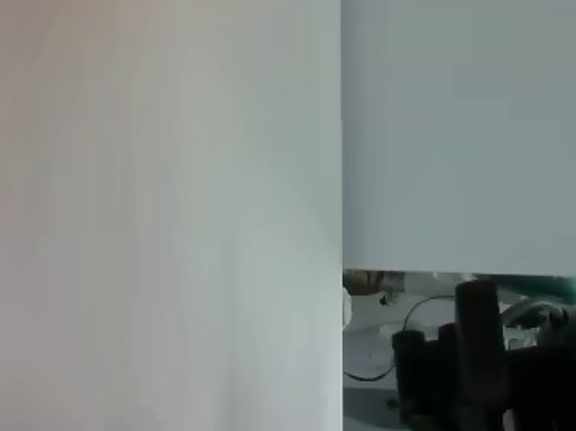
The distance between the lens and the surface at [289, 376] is 64.9 centimetres.
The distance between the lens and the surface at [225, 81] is 54.1 centimetres.
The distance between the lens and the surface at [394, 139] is 78.0 centimetres.
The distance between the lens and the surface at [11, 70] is 35.9 centimetres.
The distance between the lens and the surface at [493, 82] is 75.2 centimetres.
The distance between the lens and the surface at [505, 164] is 75.5 centimetres.
